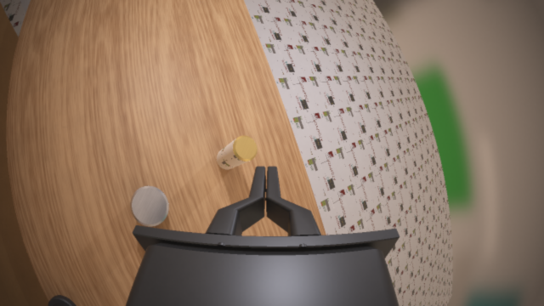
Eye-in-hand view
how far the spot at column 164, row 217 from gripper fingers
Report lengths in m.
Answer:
The gap between the jaw tips and the spot at column 164, row 217 is about 0.302 metres.
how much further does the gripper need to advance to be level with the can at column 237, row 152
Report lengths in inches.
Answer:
Along where the gripper points, the separation between its tips and the can at column 237, row 152 is 9.6 inches.
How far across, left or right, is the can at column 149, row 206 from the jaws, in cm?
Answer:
The off-center distance of the can at column 149, row 206 from the gripper centerline is 21.7 centimetres to the left.
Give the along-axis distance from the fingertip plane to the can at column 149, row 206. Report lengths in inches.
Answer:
Along where the gripper points, the separation between its tips and the can at column 149, row 206 is 4.8 inches.
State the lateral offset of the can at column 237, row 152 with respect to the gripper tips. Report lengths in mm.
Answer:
The sideways correction needed to align the end effector with the can at column 237, row 152 is 66 millimetres to the left.
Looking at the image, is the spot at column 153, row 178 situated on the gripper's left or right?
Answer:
In this image, the spot at column 153, row 178 sits on the gripper's left.
